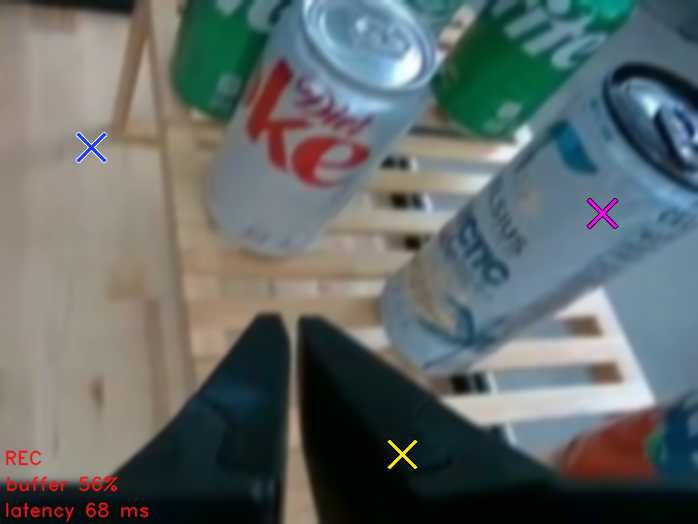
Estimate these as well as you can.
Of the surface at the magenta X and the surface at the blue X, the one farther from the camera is the surface at the blue X.
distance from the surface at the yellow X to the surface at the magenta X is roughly 17.5 centimeters
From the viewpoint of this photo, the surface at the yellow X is 6.5 centimeters away.
